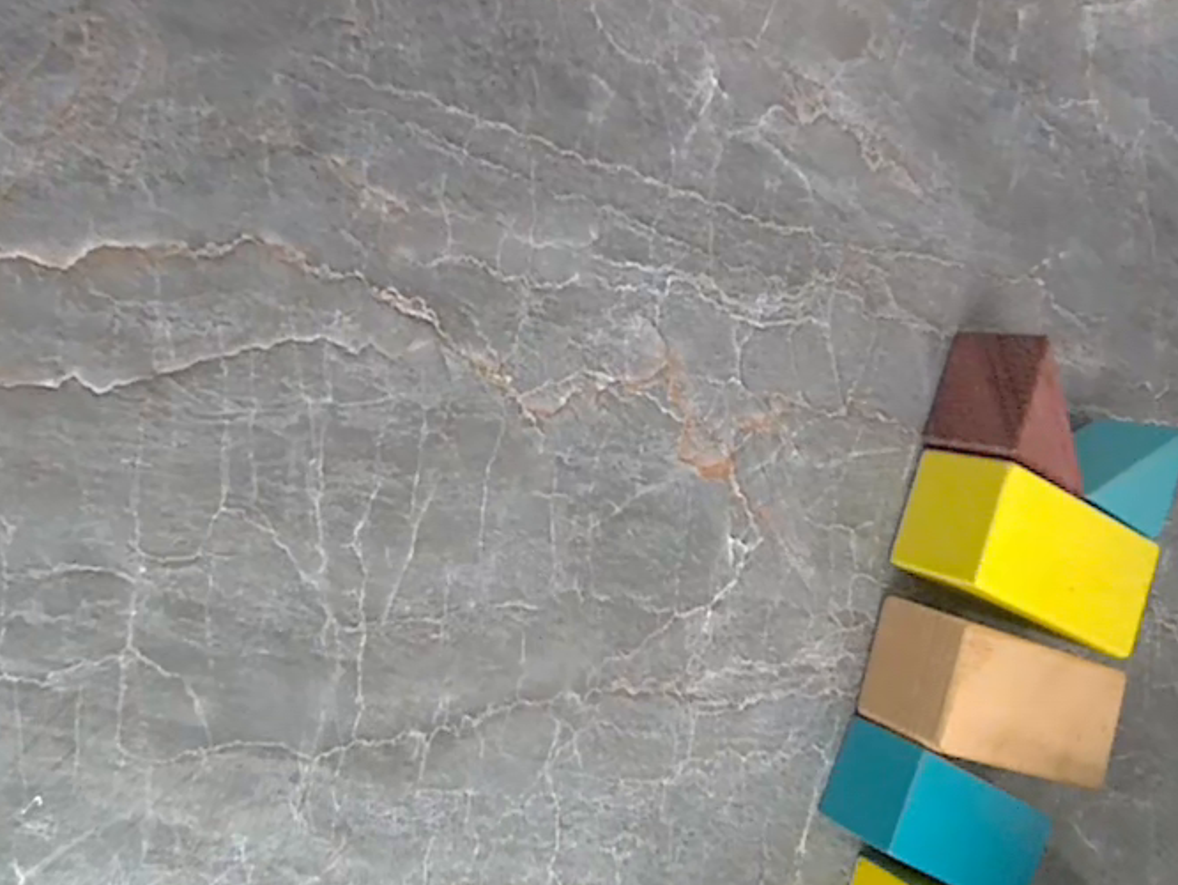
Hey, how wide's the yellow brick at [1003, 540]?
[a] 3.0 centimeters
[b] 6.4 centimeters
a

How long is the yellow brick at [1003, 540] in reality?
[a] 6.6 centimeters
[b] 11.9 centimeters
a

